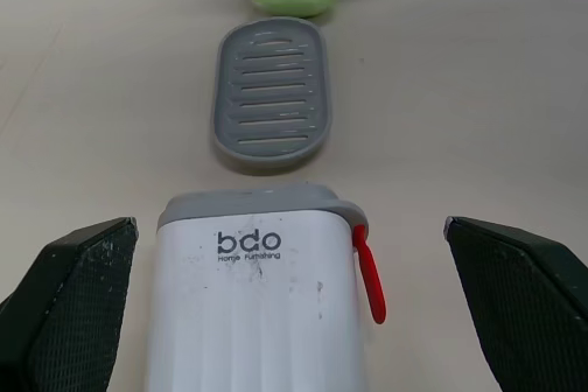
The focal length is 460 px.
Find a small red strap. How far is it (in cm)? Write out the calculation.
Pixel: (369, 279)
Endpoints: (357, 225), (382, 322)
Size in pixels = √((382 − 357)² + (322 − 225)²) = 100 px
Real size ≈ 3.4 cm
Depth = focal length × real size / size in pixels = 460 × 3.4 / 100 = 15.6 cm
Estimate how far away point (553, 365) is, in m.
0.07
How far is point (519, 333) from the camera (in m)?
0.07
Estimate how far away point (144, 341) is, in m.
0.17
